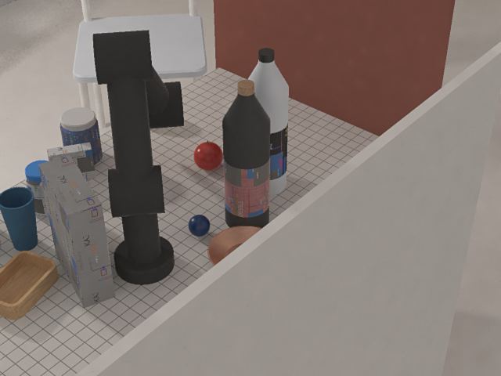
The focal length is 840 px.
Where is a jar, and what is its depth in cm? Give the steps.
Pixel: (81, 130)
Edge pixels: (61, 139), (99, 134)
Apparent span = sqrt((99 - 61)**2 + (139 - 134)**2) = 38 px
Actual span ~ 7.8 cm
Distance from the camera = focal length * actual span / apparent span = 840 * 7.8 / 38 = 172.4 cm
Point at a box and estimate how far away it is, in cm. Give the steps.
Pixel: (77, 230)
Edge pixels: (64, 157), (93, 303)
Apparent span = sqrt((93 - 64)**2 + (303 - 157)**2) = 149 px
Actual span ~ 26.4 cm
Distance from the camera = focal length * actual span / apparent span = 840 * 26.4 / 149 = 148.8 cm
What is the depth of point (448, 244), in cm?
179.7
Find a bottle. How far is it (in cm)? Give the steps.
Pixel: (246, 160)
Edge pixels: (223, 153), (269, 153)
Apparent span = 269 - 223 = 46 px
Actual span ~ 8.5 cm
Distance from the camera = focal length * actual span / apparent span = 840 * 8.5 / 46 = 155.2 cm
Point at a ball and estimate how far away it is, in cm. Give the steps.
Pixel: (199, 225)
Edge pixels: (188, 225), (210, 225)
Apparent span = 210 - 188 = 22 px
Actual span ~ 4.2 cm
Distance from the camera = focal length * actual span / apparent span = 840 * 4.2 / 22 = 160.4 cm
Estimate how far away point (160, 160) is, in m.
1.838
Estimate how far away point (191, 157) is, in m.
1.847
